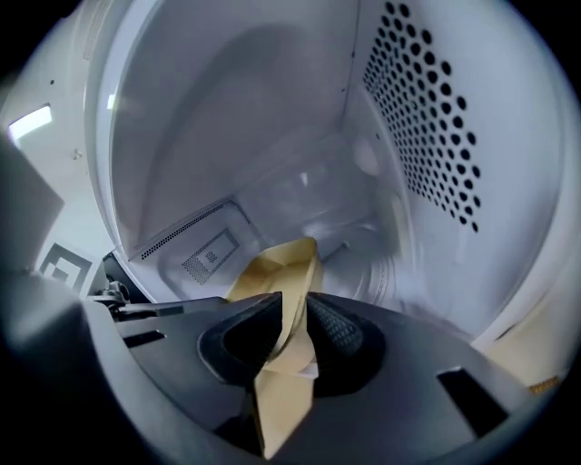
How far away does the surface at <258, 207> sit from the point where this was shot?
The distance between the lens and the surface at <258, 207> is 331 millimetres.
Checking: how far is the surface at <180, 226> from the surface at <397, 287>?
The segment joining the surface at <180, 226> and the surface at <397, 287> has a length of 325 millimetres.
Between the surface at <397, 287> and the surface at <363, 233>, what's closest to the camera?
Between the surface at <397, 287> and the surface at <363, 233>, the one that comes first in depth is the surface at <397, 287>.
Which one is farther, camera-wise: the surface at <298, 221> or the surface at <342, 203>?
Out of the surface at <298, 221> and the surface at <342, 203>, the one further from the camera is the surface at <298, 221>.
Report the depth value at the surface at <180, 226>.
Seen from the camera, the surface at <180, 226> lies at a depth of 202 millimetres.
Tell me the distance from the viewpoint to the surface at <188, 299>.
The distance from the camera to the surface at <188, 299> is 180 millimetres.
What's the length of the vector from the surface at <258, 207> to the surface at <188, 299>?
A string stretched from the surface at <258, 207> to the surface at <188, 299> would measure 242 millimetres.
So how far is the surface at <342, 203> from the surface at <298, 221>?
The direct distance between the surface at <342, 203> and the surface at <298, 221> works out to 109 millimetres.
